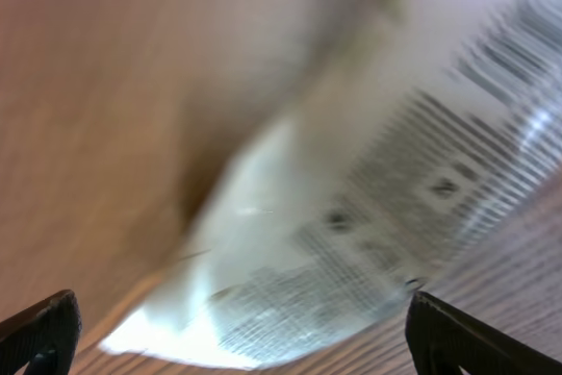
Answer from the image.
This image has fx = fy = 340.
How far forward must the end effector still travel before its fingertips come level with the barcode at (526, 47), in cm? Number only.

3.7

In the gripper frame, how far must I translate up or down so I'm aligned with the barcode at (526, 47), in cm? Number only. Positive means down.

-6.7

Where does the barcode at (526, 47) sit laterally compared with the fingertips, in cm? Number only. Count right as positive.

8.5

